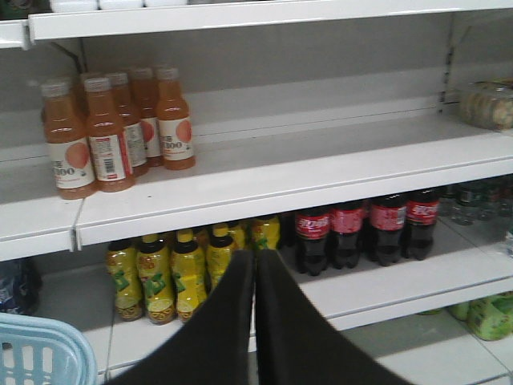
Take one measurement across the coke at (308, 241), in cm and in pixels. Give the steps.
True size ≈ 6.3 cm
Endpoints: (297, 241), (325, 241)
Size in the image = 325 − 297 = 28 px
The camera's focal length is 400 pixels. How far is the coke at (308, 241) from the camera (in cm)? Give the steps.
Depth = focal length × true size / size in the image = 400 × 6.3 / 28 = 90.0 cm
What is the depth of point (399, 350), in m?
1.042
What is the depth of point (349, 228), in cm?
90.8
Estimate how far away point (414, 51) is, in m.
1.006
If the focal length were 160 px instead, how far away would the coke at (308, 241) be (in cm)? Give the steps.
Depth = focal length × true size / size in the image = 160 × 6.3 / 28 = 36.0 cm
